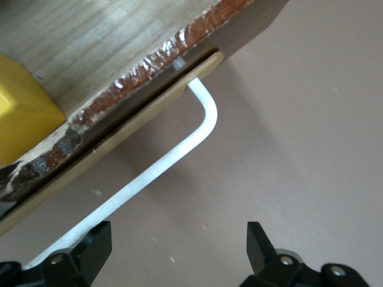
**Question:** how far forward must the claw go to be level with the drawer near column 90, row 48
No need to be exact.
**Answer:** 5 cm

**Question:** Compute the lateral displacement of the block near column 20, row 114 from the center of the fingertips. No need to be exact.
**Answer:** 9 cm left

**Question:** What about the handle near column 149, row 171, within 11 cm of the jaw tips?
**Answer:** Yes

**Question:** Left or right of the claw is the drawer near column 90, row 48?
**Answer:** Left

